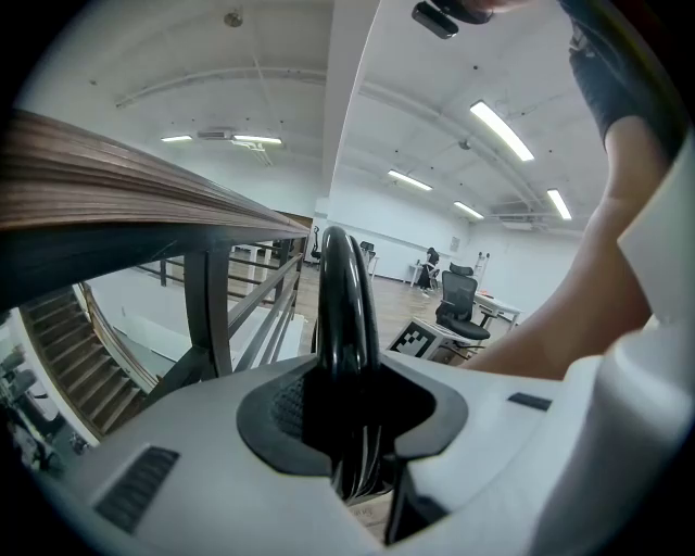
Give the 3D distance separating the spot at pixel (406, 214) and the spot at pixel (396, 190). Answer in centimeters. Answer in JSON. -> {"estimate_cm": 85.1}
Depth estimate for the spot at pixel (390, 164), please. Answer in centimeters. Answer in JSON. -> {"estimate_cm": 384.0}
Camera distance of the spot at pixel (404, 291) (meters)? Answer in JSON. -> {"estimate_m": 4.456}
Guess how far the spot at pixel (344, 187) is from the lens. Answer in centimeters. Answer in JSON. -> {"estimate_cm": 469.2}
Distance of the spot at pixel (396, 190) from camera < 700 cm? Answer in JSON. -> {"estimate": true}
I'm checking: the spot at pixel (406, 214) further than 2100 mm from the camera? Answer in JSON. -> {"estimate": true}
